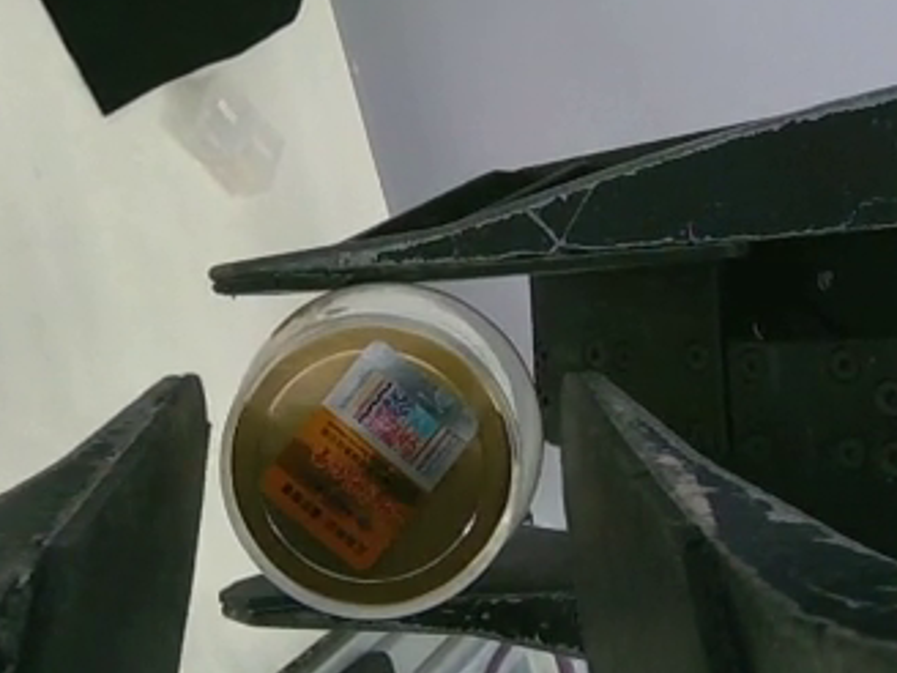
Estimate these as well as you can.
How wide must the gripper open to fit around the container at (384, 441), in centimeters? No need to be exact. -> Approx. 4 centimeters.
